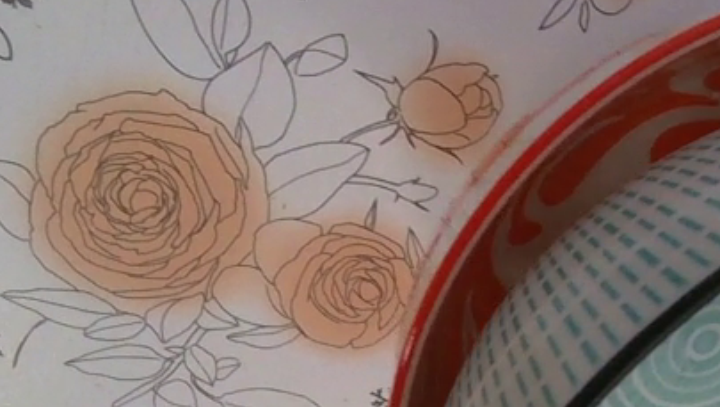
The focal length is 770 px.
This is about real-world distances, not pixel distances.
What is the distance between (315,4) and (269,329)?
0.06 m

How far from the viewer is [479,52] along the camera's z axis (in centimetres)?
13.9

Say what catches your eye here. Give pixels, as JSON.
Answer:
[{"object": "red-patterned bowl", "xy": [651, 116]}]

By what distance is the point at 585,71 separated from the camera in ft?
0.47

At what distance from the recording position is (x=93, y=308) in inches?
5.67

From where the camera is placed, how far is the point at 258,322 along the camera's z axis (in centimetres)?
15.0

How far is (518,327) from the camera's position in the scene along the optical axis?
0.08m

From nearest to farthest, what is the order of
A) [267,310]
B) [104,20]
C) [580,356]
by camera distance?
1. [580,356]
2. [104,20]
3. [267,310]

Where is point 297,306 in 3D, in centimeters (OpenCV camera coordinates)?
(-1.2, 2.0, 15.0)

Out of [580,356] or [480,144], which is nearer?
[580,356]

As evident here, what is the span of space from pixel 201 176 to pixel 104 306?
3.1 centimetres

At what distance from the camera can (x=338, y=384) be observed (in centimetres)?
15.7

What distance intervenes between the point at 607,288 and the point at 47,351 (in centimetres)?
11.3

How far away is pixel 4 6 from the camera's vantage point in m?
0.13

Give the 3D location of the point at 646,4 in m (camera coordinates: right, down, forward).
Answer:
(0.052, -0.036, 0.140)

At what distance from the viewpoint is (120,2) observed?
0.13 metres

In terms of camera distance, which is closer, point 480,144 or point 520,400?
point 520,400

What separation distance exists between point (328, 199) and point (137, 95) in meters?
0.04
